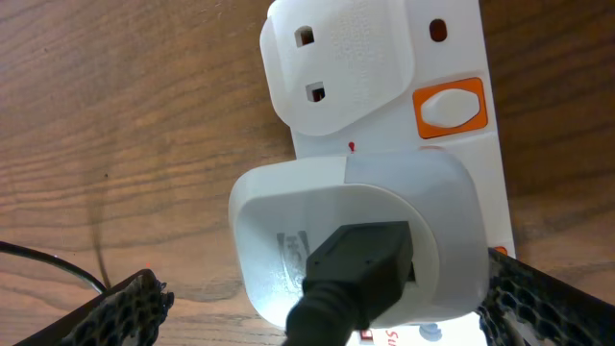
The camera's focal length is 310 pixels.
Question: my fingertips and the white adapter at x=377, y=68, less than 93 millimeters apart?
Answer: Yes

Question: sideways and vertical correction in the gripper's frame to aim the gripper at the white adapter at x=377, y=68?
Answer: Right: 22 millimeters, up: 60 millimeters

